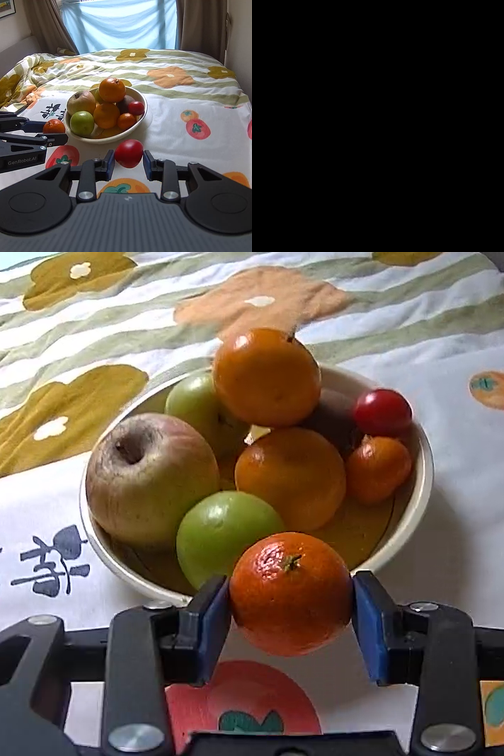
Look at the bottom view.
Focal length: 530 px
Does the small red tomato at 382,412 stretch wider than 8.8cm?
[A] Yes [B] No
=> [B] No
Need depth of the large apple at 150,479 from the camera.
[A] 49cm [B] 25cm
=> [B] 25cm
